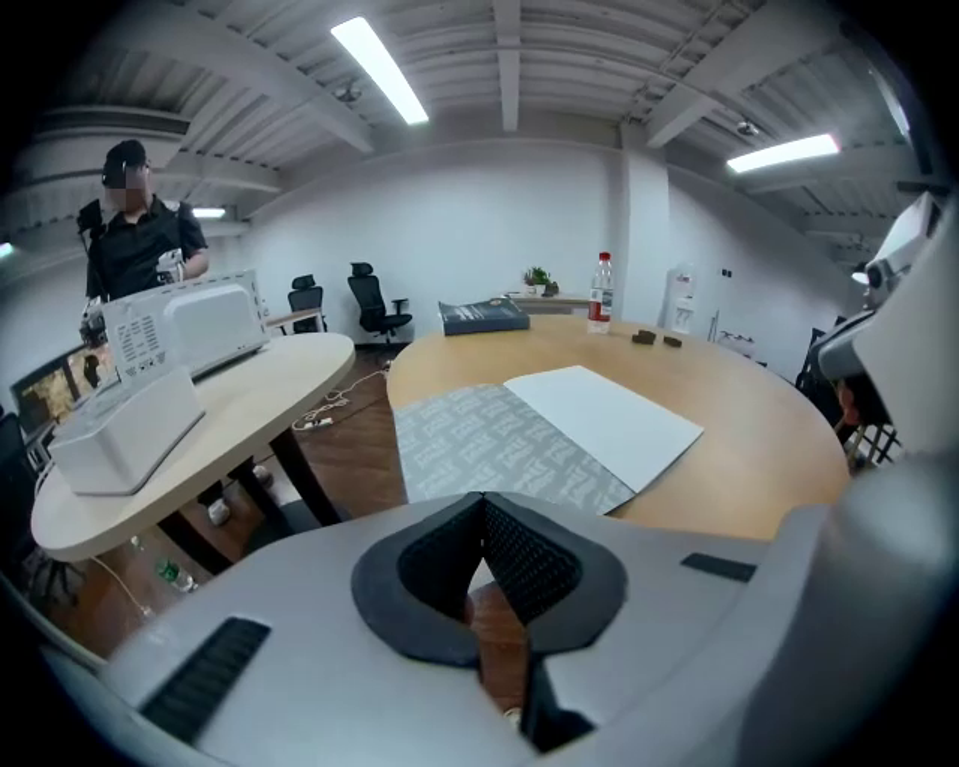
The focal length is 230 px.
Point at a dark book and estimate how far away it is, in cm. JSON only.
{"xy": [490, 315], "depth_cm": 65.4}
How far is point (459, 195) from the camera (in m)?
2.218
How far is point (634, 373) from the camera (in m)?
0.347
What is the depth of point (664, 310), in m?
2.507
